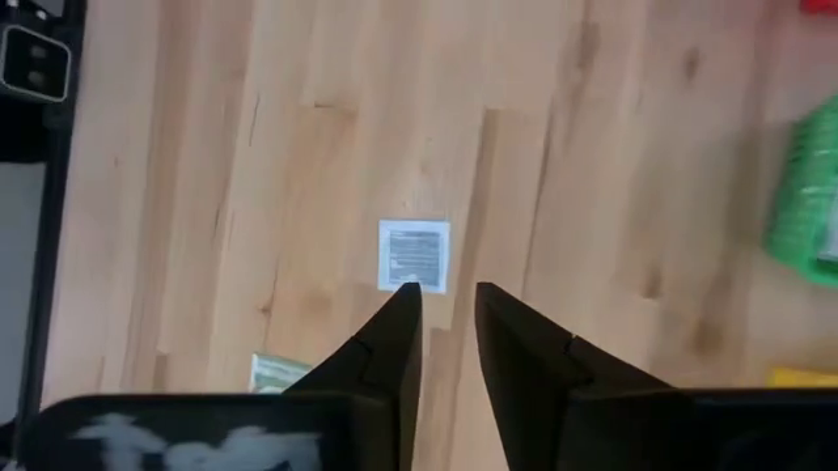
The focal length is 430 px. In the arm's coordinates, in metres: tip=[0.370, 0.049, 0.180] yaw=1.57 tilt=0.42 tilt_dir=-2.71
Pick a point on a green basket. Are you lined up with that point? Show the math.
Green basket: at (801, 241)
Going straight down, the gripper lands at: (482, 268)
Error right in the picture ≈ 0.169 m
Error up in the picture ≈ 0.019 m
Picture right, in the arm's axes = (cos(yaw), sin(yaw)) = (cos(1.57), sin(1.57)) = (0.001, 1.000)
Picture up, in the arm's axes = (-sin(yaw), cos(yaw)) = (-1.000, 0.001)
Move = error right · picture right + error up · picture up = 0.169 · (0.001, 1.000) + 0.019 · (-1.000, 0.001) = (-0.019, 0.169) m
Goal = tip + move = (0.370, 0.049) + (-0.019, 0.169) = (0.351, 0.218) m
Length of the move = √((-0.019)² + 0.169²) = 0.170 m
Lined up (within 0.02 m)? 0.170 ≥ 0.02, so no
